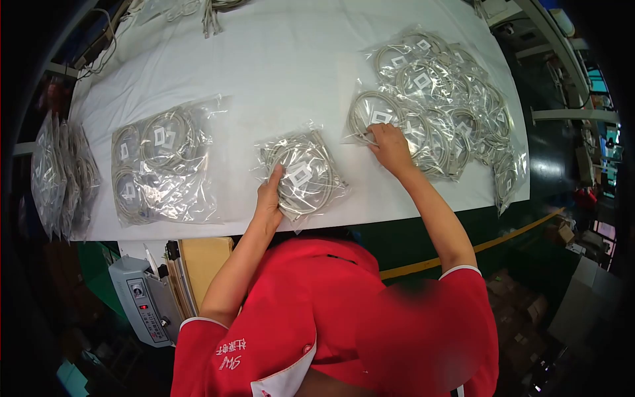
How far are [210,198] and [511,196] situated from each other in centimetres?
98.0

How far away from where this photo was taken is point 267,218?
0.37 metres

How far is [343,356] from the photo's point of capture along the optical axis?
14.6cm

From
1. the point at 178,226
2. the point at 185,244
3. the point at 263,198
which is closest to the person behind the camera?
the point at 263,198

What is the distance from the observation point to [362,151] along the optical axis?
44.8cm

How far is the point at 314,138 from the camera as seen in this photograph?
1.314 feet

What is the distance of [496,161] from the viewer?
47.0cm

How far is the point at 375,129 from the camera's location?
1.271 feet

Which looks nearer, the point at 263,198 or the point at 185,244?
the point at 263,198

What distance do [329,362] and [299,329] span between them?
1.71 inches

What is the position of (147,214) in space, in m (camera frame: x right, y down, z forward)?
(-0.433, 0.018, 0.374)

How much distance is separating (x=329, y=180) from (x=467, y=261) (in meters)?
0.30

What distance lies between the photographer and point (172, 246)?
1.467 ft

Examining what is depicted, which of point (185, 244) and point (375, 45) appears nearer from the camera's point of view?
point (375, 45)

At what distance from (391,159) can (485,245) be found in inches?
52.45

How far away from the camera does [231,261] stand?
1.071 ft

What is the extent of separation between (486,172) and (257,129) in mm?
714

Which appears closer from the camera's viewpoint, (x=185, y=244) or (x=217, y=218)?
(x=217, y=218)

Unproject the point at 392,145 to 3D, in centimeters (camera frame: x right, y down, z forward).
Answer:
(14.1, -12.1, 36.6)

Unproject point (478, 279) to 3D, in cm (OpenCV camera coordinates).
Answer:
(22.8, 10.3, 21.4)

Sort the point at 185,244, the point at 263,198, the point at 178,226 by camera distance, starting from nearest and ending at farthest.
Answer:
the point at 263,198
the point at 178,226
the point at 185,244

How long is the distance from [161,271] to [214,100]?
43.7 cm

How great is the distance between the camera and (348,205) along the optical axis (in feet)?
1.57
